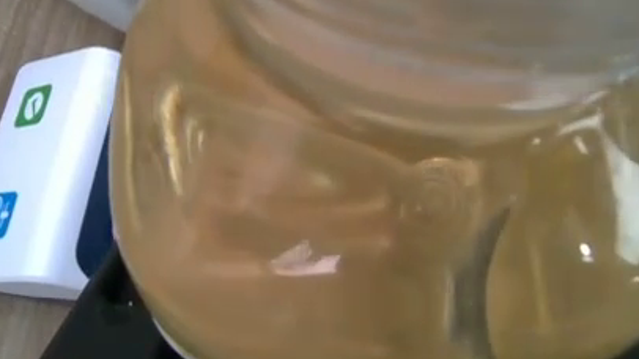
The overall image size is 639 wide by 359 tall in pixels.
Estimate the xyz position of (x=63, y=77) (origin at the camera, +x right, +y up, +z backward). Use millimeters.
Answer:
(-98, 39, -191)

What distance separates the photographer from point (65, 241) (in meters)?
0.168

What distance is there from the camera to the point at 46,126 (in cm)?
18.3

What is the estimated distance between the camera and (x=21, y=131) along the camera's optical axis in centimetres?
18.9

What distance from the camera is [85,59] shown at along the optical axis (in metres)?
0.190

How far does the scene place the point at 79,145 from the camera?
17.7 centimetres

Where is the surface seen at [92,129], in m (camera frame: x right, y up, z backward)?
(-0.083, 0.018, -0.182)

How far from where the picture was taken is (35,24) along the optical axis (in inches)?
8.68

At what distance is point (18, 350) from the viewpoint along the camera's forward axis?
0.663 ft

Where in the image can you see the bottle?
(422, 238)

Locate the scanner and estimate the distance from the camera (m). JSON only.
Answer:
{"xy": [38, 173], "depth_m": 0.175}

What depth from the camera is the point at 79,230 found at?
17.2 cm
